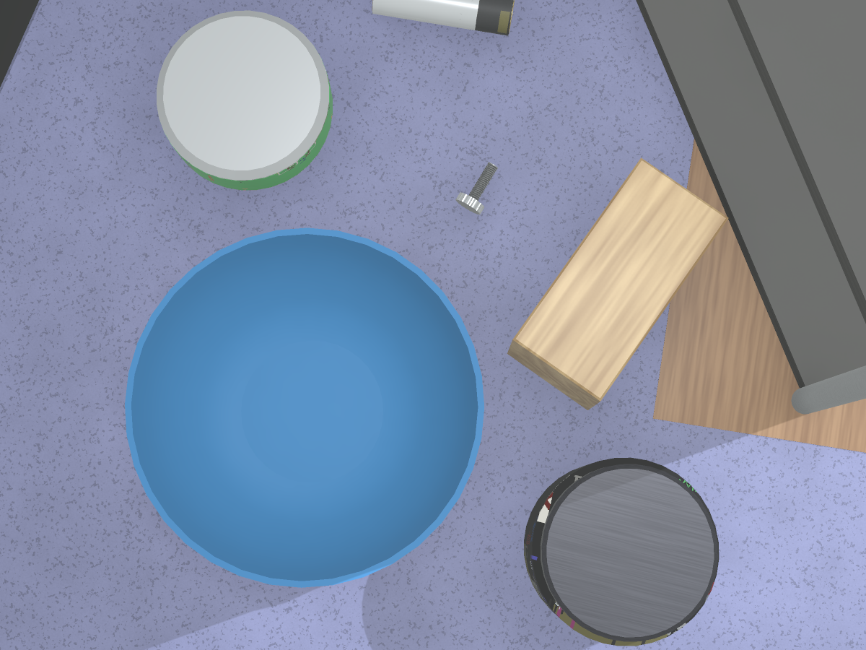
Q1. What is the true 3D distance from the jar located at (x=622, y=551) to the spot at (x=681, y=408)?
A1. roughly 5.2 in

Q2. Is the bolt located at (x=477, y=191) further away from the camera than the jar located at (x=622, y=551)? Write 1 for yes and 0 for no.
A2. 1

Q3. The can located at (x=245, y=100) — depth?
A3. roughly 33.0 in

Q4. Please report the distance between the lens and the bowl located at (x=304, y=407).
A4. roughly 33.6 in

Q5. Estimate depth: the spot at (x=713, y=74).
A5. roughly 33.8 in

Q6. What depth would a depth sensor at the camera report for the spot at (x=307, y=630)?
A6. roughly 33.3 in

